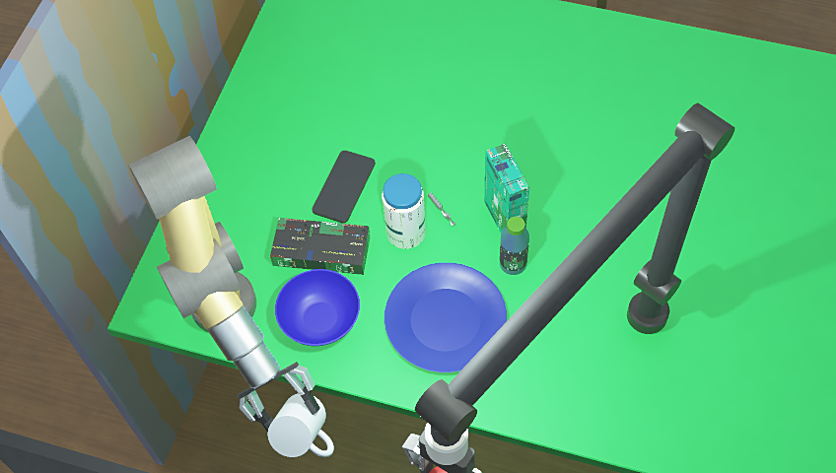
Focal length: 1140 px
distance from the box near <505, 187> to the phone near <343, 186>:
0.35 m
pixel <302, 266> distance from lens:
2.03 m
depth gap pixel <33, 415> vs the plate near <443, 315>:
0.76 m
